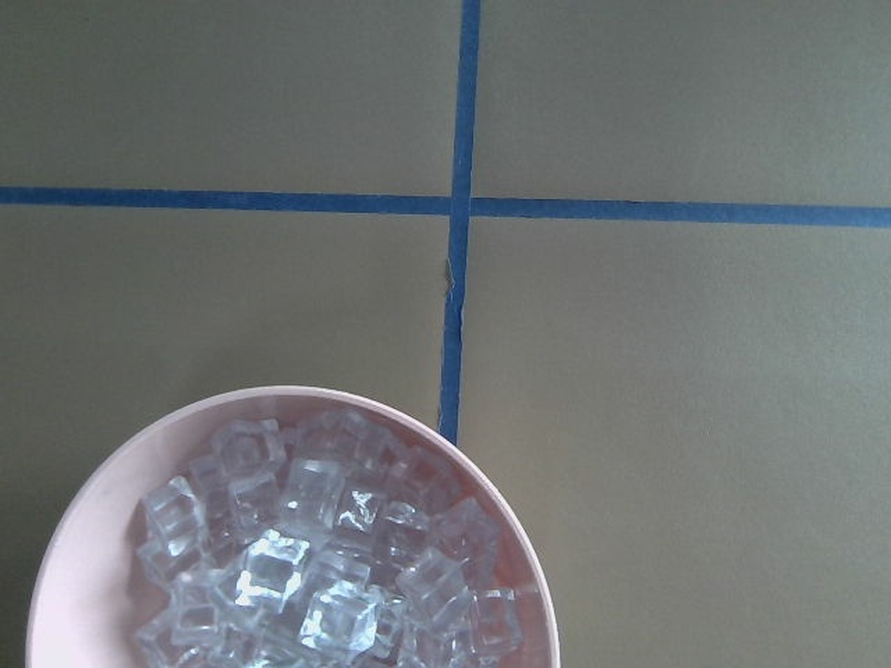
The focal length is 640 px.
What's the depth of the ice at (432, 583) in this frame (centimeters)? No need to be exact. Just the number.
27
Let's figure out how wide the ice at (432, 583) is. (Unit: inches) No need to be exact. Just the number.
1
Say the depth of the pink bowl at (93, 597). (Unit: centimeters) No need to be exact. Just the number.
27
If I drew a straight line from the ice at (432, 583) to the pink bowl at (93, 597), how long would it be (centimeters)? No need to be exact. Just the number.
15
